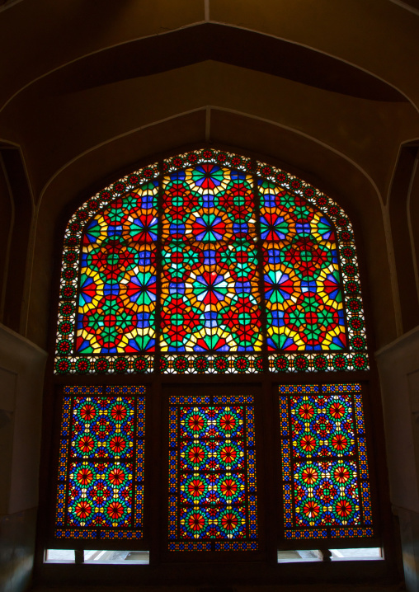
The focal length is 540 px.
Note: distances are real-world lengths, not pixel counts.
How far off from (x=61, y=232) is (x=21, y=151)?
3.70 feet

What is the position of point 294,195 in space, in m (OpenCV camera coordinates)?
(0.90, -1.05, 5.68)

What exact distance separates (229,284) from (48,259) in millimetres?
1797

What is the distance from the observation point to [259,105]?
5.12 m

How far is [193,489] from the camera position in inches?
187

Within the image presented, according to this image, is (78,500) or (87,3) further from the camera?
(78,500)

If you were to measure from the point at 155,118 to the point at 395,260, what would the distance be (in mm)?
2605

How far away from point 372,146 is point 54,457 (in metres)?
4.02

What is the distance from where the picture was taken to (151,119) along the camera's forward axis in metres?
5.18

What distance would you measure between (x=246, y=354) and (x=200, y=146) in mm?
2311

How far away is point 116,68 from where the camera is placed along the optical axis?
450 centimetres

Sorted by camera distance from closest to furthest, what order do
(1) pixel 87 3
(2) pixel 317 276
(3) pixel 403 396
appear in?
(1) pixel 87 3 < (3) pixel 403 396 < (2) pixel 317 276

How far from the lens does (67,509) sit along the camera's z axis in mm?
4703

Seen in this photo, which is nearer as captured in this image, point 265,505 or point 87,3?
point 87,3

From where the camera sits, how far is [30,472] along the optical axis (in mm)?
4598

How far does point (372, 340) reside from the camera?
513 centimetres

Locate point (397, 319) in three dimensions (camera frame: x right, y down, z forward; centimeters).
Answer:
(163, 20, 470)

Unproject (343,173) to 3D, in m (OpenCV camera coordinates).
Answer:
(1.34, -1.23, 5.42)

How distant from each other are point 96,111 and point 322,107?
206 cm

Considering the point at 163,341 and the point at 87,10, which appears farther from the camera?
the point at 163,341

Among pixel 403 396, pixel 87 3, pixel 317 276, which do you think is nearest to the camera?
pixel 87 3

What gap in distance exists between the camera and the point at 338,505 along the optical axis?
470cm

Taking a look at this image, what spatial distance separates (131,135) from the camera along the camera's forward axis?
5.32m
